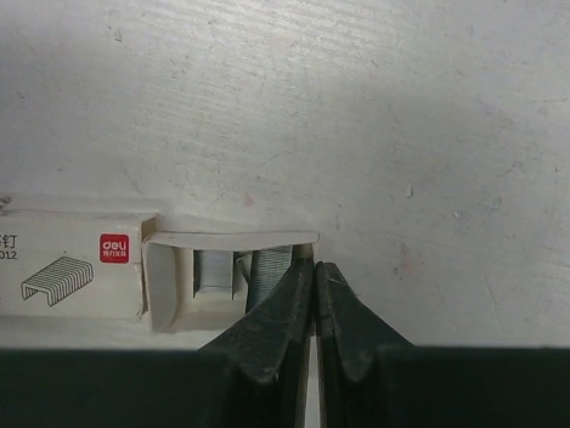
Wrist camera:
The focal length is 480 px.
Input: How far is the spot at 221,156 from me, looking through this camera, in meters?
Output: 0.15
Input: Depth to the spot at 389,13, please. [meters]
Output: 0.13
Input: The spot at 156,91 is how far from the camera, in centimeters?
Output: 15
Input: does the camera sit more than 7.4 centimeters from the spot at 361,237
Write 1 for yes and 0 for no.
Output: 1
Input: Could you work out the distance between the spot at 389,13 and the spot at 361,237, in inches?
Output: 3
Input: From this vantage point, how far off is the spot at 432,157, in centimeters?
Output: 14
